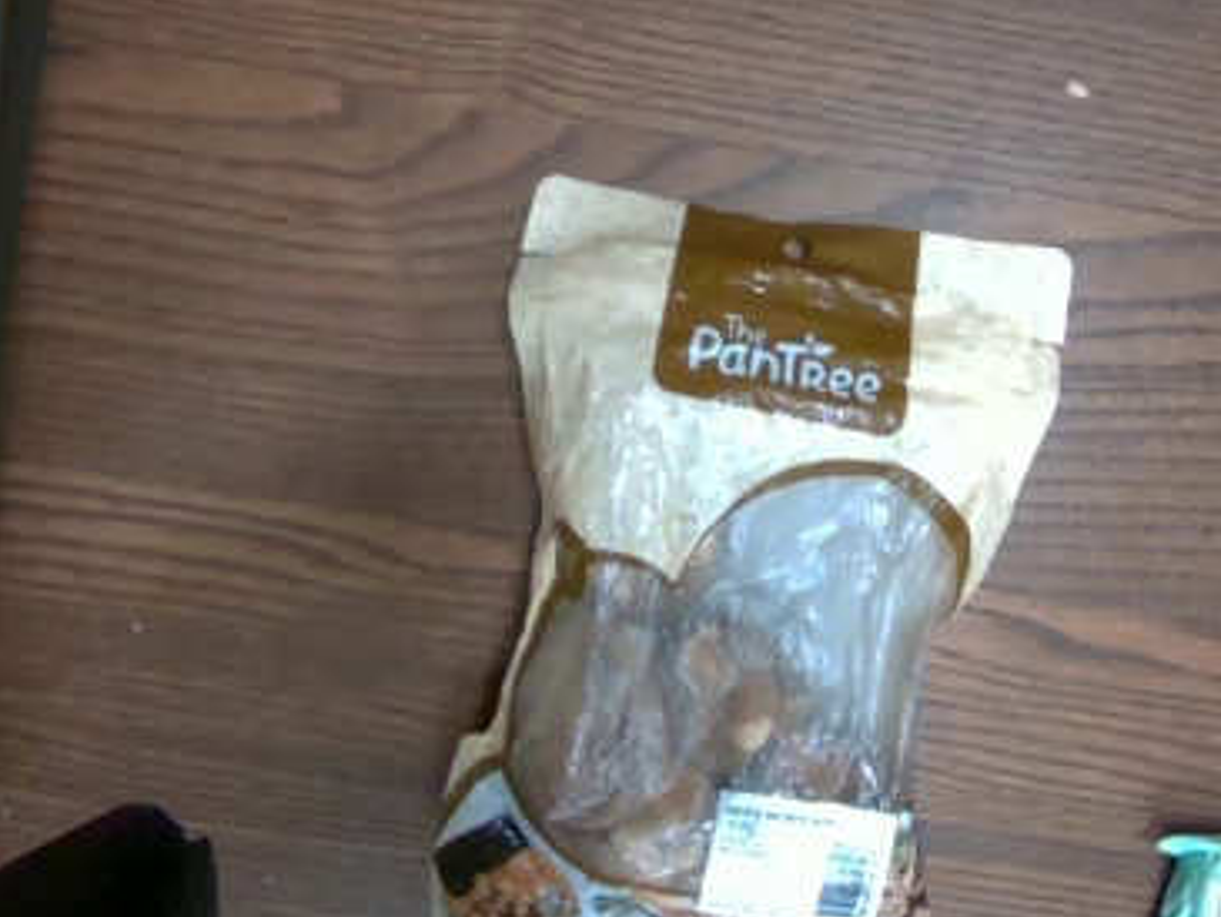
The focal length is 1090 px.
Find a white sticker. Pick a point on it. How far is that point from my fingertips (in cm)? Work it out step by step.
Where the fingertips would meet: pixel (716, 874), depth ≈ 9.5 cm
White sticker: pixel (801, 851), depth ≈ 29.5 cm
Ahead = object depth - fingertip depth = 29.5 - 9.5 = 20.0 cm
Right of the fingertips ≈ 2.1 cm
Down from the fingertips ≈ 6.4 cm
Distance = √(ahead² + right² + down²) = √(20.0² + 2.1² + 6.4²) = 21.1 cm
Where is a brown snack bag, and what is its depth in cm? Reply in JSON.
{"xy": [794, 373], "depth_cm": 29.7}
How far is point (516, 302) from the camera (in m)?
0.307
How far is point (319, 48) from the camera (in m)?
0.318
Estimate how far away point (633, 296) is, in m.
0.301
